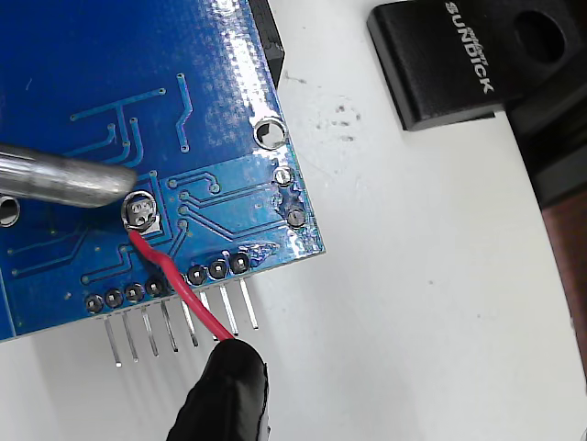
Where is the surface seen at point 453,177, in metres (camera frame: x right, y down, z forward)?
(0.056, -0.018, 0.244)

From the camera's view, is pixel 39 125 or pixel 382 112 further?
pixel 382 112

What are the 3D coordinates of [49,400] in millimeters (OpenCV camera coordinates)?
(-94, 64, 201)

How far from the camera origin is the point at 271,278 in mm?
224

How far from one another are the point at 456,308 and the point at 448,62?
0.317 feet

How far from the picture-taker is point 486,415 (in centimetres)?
22.8

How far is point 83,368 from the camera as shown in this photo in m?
0.206

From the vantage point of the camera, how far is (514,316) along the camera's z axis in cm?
23.8

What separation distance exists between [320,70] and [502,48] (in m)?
0.078

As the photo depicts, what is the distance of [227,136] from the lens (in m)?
0.154

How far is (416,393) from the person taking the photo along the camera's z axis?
22.5 centimetres

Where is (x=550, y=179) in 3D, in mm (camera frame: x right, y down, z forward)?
(98, -17, 240)

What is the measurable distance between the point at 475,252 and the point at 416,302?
0.032 meters

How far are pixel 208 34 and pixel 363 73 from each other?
0.330ft

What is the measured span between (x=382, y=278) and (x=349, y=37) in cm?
9.9

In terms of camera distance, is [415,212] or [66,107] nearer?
[66,107]

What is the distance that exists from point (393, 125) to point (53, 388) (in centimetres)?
16.4

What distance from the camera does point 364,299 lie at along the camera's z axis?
0.229 meters

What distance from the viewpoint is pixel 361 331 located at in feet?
0.742

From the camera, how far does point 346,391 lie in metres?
0.221

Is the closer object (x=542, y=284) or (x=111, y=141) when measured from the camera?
(x=111, y=141)
